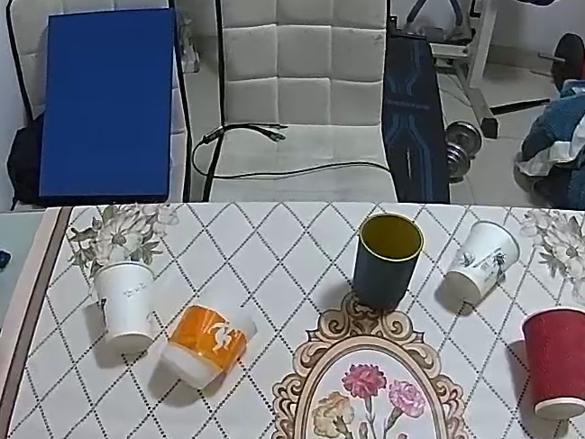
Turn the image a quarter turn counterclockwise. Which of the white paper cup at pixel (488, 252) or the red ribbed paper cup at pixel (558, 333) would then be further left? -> The white paper cup
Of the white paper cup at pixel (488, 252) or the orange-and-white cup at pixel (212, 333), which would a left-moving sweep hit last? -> The orange-and-white cup
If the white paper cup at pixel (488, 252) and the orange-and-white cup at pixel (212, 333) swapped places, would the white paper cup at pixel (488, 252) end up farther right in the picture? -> No
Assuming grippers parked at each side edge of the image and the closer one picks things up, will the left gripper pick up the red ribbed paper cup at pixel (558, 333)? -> No
